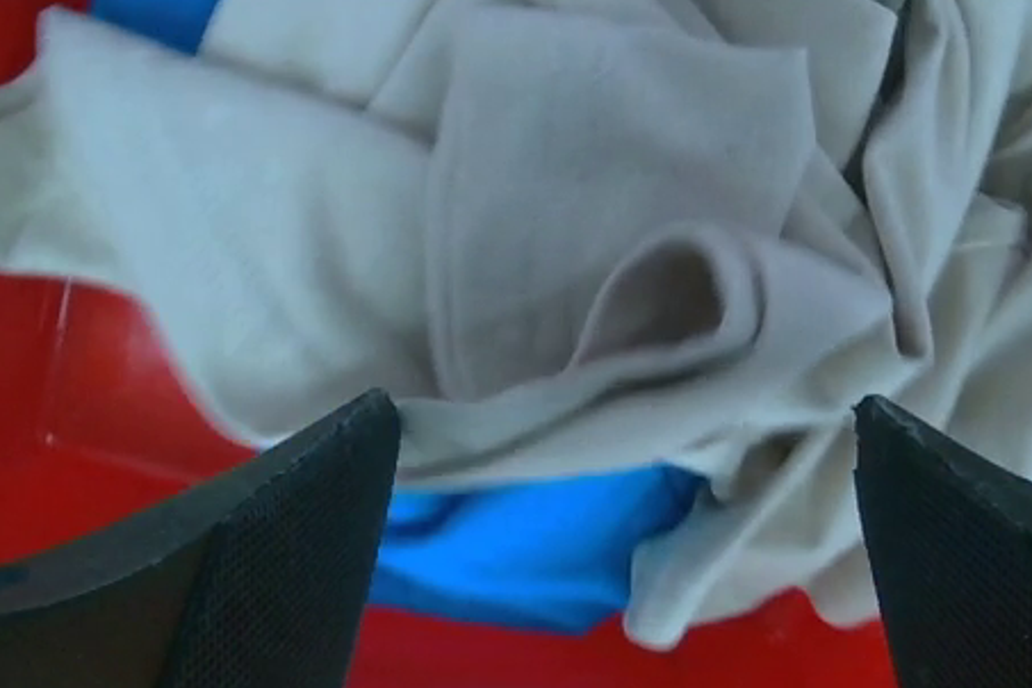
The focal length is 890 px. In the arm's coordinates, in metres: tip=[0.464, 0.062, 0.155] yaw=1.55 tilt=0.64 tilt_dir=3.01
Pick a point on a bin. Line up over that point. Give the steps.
Bin: at (39, 420)
Going straight down, the gripper lands at: (622, 415)
Offset right in the picture ≈ -0.173 m
Offset up in the picture ≈ -0.047 m
Picture right, in the arm's axes = (cos(yaw), sin(yaw)) = (cos(1.55), sin(1.55)) = (0.021, 1.000)
Picture up, in the arm's axes = (-sin(yaw), cos(yaw)) = (-1.000, 0.021)
Move = offset right * picture right + offset up * picture up = -0.173 * (0.021, 1.000) + (-0.047) * (-1.000, 0.021) = (0.043, -0.174) m
Goal = tip + move = (0.464, 0.062) + (0.043, -0.174) = (0.507, -0.112) m
Length of the move = sqrt(0.043^2 + (-0.174)^2) = 0.179 m
Lined up to begin with (within 0.02 m)? 0.179 >= 0.02, so no
